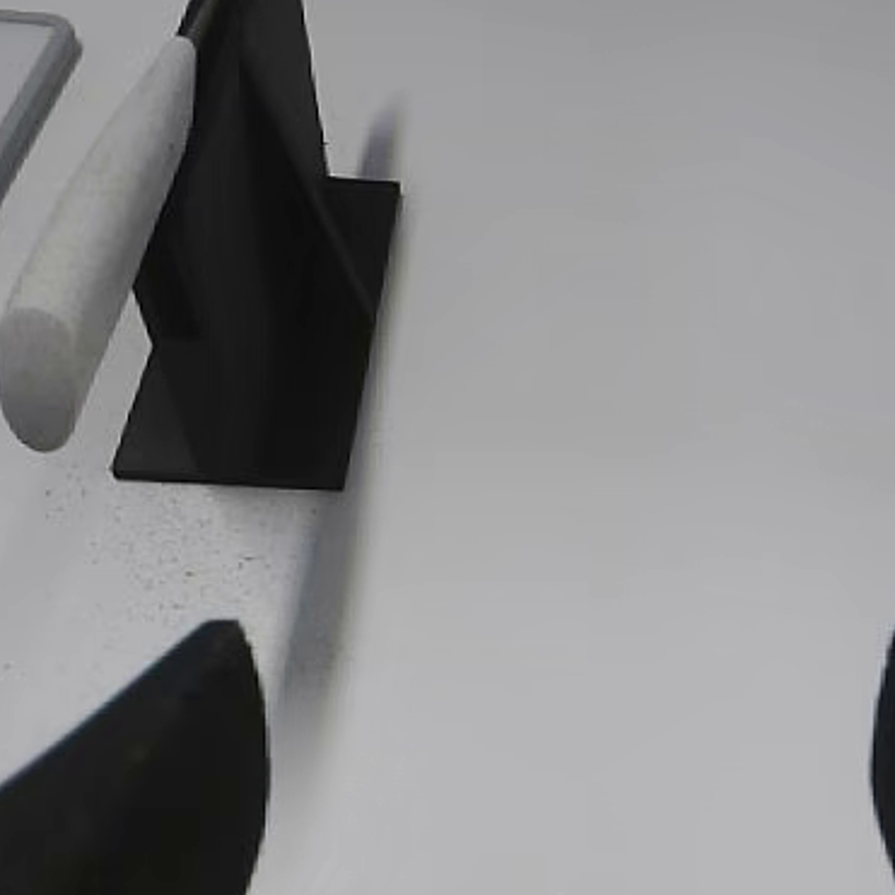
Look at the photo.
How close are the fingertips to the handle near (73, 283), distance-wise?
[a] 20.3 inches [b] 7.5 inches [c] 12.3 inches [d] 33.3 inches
[b]
